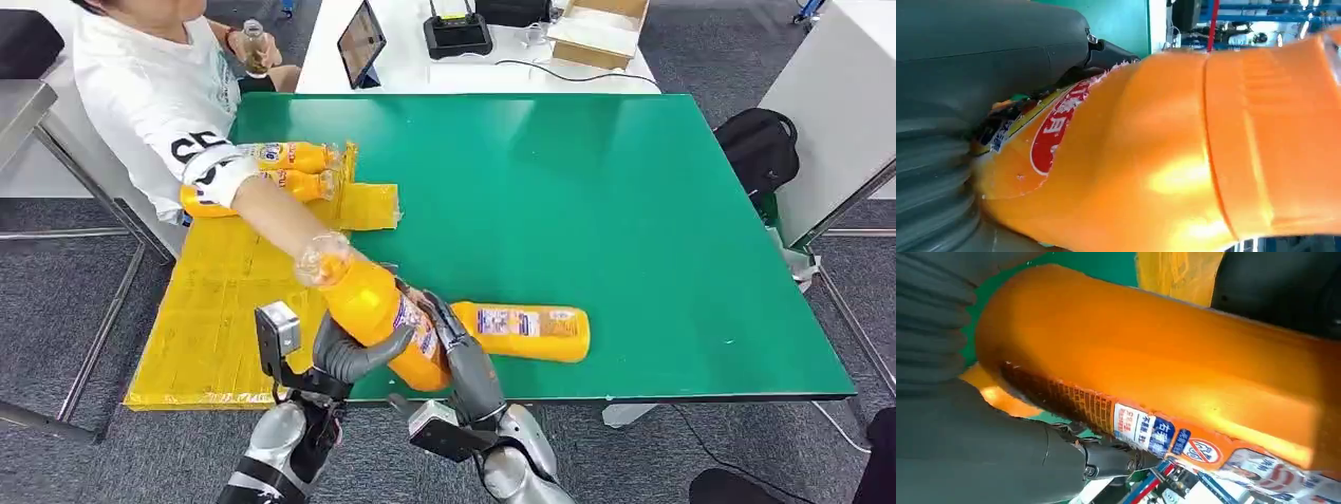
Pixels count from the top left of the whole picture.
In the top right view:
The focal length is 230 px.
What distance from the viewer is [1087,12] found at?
0.481m

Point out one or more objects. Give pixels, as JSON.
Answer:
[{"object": "bottle", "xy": [1185, 158]}]
